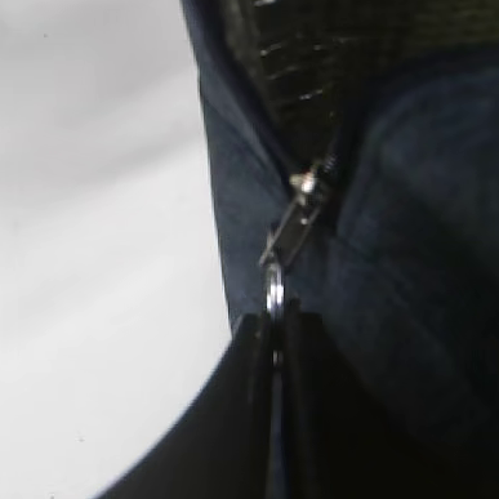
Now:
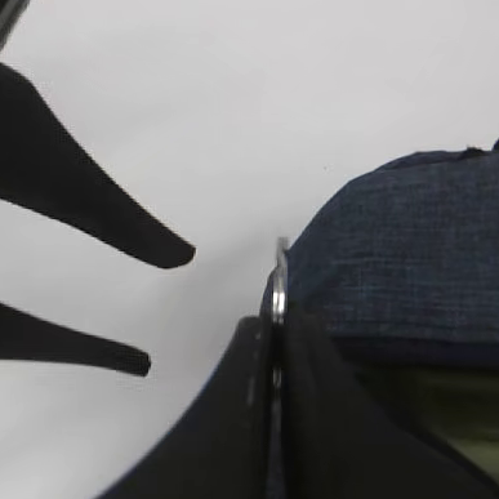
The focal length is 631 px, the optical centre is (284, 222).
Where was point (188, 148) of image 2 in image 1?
out of view
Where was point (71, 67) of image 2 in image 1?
out of view
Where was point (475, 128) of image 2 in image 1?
out of view
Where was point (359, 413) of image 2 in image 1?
on the gripper
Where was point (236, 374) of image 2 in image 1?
on the gripper
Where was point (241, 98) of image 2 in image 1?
out of view
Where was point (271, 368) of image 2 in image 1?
on the gripper
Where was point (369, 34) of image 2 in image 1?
out of view
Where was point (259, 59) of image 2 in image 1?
out of view
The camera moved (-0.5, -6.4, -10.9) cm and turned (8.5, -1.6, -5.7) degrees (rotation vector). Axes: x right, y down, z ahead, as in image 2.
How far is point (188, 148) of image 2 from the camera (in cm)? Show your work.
In image 1: out of view, so can't triangulate
Depth ≈ 45.0 cm
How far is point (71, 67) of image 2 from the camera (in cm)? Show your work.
In image 1: out of view, so can't triangulate
Depth ≈ 50.8 cm
